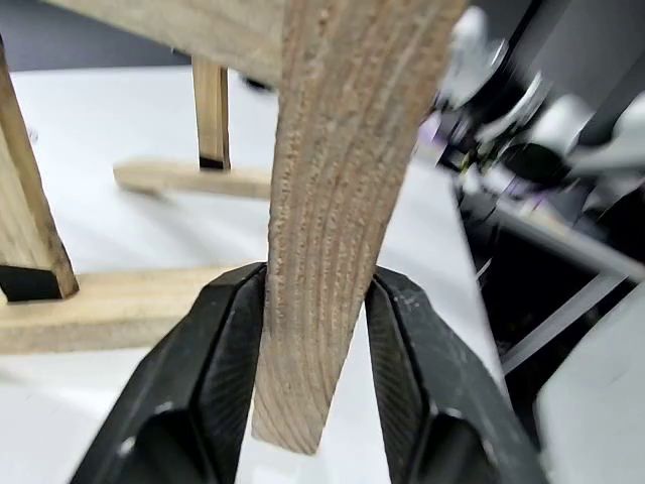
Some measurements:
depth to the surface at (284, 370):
4.1 inches
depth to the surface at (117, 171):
11.2 inches
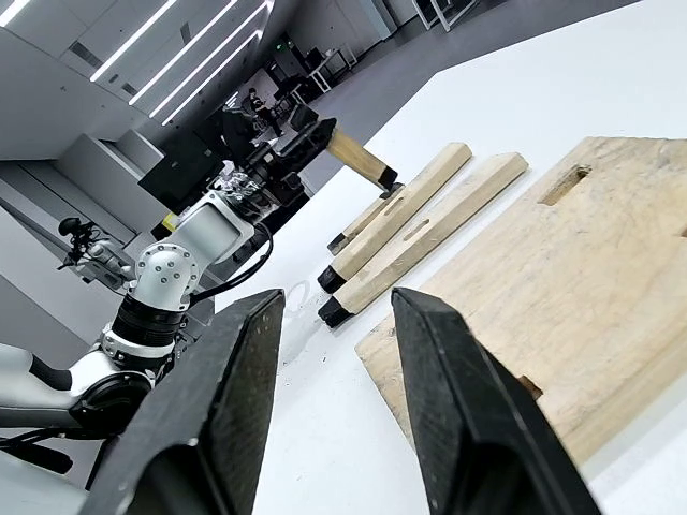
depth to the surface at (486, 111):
17.3 inches
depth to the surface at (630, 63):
11.9 inches
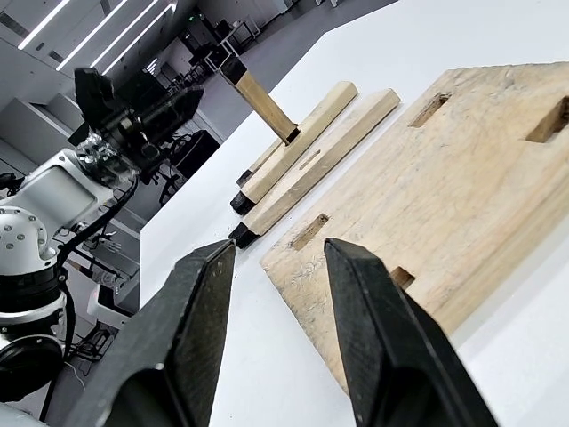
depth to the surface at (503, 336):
4.9 inches
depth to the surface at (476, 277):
5.0 inches
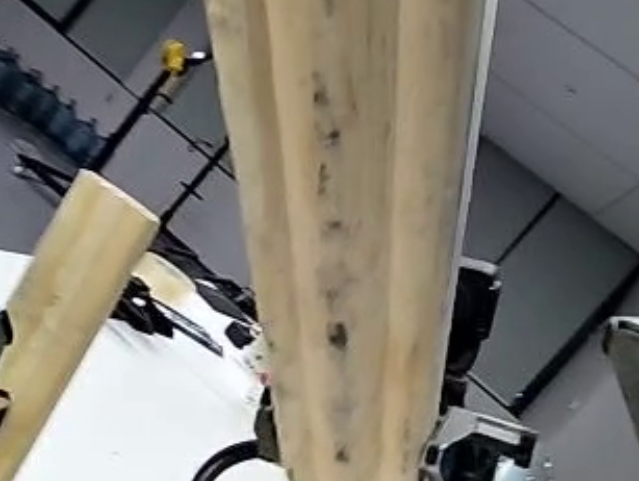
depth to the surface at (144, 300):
34.4 inches
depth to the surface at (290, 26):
4.2 inches
